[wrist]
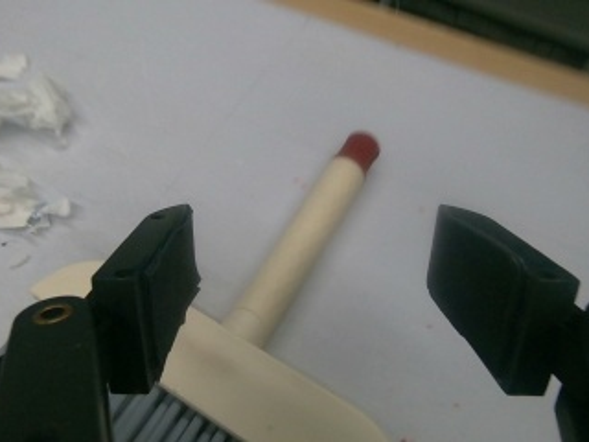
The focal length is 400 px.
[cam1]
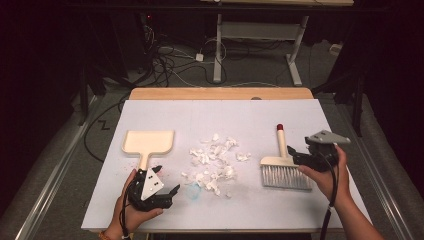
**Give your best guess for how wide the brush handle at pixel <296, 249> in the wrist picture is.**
approximately 24 mm

